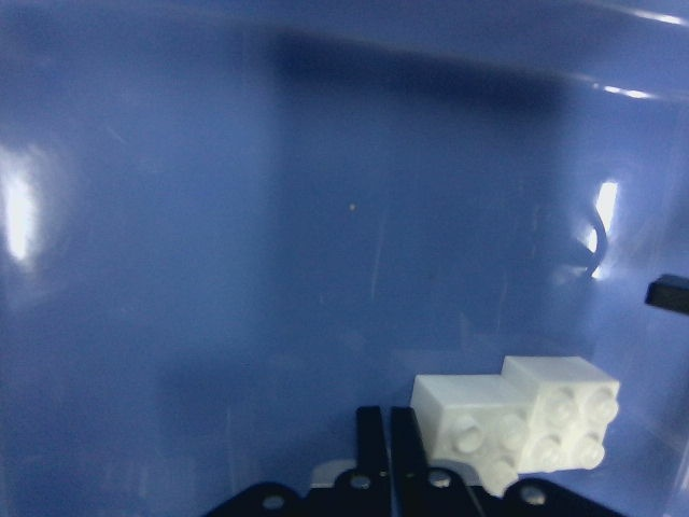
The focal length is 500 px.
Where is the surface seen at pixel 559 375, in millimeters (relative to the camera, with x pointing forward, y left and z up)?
(157, -66, -37)

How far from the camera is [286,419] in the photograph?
15.0cm

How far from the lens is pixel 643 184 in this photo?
0.169 m

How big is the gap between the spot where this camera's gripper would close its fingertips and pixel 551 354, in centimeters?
6.6

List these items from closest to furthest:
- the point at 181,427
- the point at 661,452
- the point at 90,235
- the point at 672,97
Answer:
the point at 90,235 < the point at 181,427 < the point at 672,97 < the point at 661,452

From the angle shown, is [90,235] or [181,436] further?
[181,436]

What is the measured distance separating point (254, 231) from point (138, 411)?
5.9 cm

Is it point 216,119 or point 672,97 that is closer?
point 216,119

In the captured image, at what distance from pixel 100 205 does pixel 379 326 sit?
3.26 inches

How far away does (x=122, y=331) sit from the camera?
0.128m

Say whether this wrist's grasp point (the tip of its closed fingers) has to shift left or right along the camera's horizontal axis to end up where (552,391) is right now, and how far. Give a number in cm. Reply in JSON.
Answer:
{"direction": "right", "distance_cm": 5.0}

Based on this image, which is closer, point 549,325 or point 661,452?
point 549,325

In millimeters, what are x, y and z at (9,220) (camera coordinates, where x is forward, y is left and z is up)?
(113, 78, 9)

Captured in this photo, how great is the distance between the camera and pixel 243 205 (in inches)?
5.08

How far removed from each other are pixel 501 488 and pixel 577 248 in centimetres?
8.1

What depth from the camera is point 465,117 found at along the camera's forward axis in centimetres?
14.2

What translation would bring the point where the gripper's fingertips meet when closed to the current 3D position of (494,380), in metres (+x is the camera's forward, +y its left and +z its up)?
(0.002, -0.036, 0.018)

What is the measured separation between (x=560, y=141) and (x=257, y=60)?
94mm

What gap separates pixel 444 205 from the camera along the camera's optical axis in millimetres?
147

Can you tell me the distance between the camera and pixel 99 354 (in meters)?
0.128

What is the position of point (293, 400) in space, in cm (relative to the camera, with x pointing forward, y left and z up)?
(14.9, 1.7, -4.3)

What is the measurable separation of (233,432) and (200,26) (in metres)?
0.109

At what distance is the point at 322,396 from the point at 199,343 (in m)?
0.041

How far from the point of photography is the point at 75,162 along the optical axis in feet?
0.376

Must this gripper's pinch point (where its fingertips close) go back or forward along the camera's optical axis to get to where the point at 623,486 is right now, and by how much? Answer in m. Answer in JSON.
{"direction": "forward", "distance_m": 0.048}

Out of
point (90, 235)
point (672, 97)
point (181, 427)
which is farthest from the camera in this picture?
point (672, 97)

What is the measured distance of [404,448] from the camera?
0.431ft
